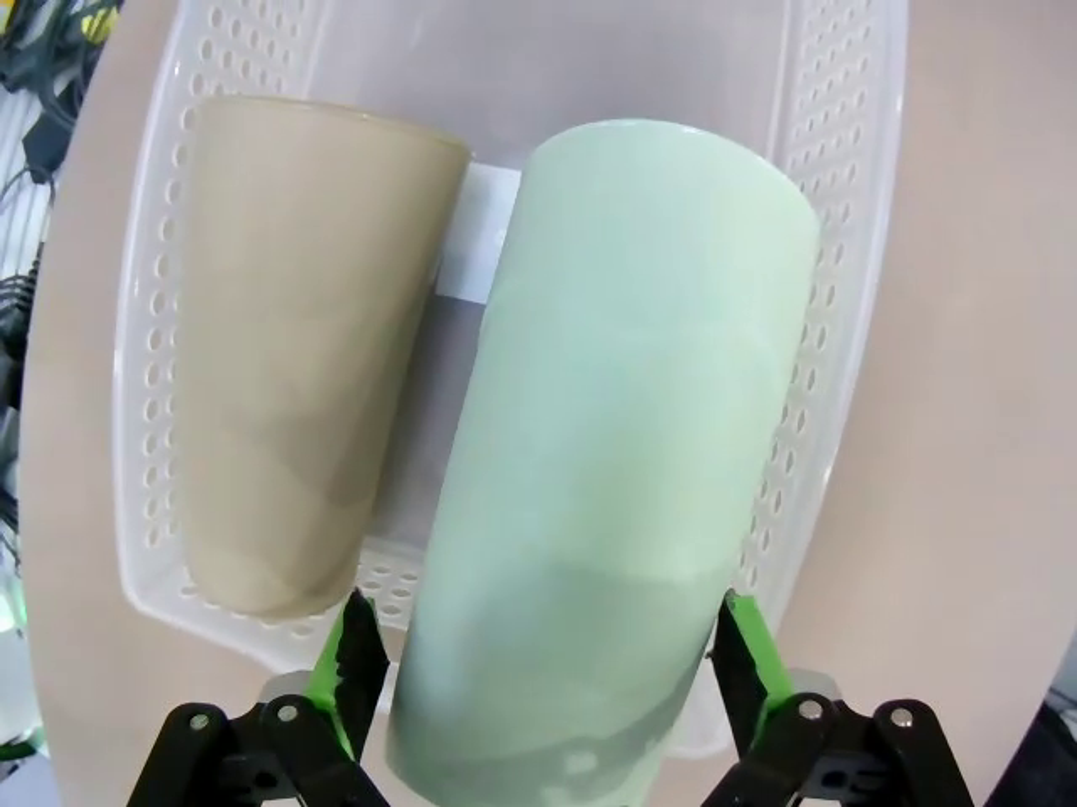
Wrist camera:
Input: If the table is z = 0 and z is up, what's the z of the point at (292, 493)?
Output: Its height is 73 mm.
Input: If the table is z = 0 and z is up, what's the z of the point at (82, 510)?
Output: It's 0 mm up.
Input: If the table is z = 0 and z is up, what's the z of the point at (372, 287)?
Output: It's 81 mm up.
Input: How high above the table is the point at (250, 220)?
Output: It's 100 mm up.
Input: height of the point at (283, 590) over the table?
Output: It's 64 mm up.
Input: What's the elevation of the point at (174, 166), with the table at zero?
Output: Its height is 79 mm.
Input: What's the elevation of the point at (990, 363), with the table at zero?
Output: It's 0 mm up.
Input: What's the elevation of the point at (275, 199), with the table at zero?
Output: It's 101 mm up.
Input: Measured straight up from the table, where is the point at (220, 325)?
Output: Its height is 92 mm.
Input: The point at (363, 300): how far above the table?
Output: Its height is 82 mm.
